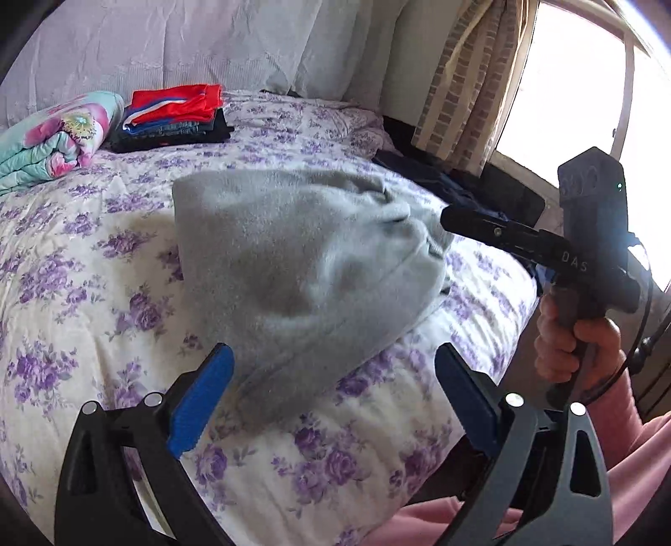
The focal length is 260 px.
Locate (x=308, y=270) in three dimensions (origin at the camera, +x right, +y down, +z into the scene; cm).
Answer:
(-1.5, -0.3, 15.9)

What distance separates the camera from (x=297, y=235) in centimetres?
17.0

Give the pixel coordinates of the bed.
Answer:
(105, 261)

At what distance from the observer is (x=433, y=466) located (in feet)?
0.43

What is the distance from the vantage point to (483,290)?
1.040 feet

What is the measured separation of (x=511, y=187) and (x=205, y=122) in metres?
1.00

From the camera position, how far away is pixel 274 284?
15.4 centimetres

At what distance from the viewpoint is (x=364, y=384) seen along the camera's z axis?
0.532 feet

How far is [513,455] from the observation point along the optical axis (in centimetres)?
4.1

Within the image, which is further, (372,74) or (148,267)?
(372,74)

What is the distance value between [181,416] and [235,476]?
68 millimetres

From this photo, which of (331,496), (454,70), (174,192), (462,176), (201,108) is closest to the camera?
(331,496)

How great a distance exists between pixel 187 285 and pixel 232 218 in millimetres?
59

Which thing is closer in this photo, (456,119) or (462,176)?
(456,119)

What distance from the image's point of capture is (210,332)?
0.14 metres

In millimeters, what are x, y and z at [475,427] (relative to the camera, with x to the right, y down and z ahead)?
(49, 52, 68)

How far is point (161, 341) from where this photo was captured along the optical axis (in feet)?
0.47

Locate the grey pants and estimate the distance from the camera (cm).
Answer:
(302, 261), 16.1 cm

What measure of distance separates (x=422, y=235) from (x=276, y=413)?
0.18 metres
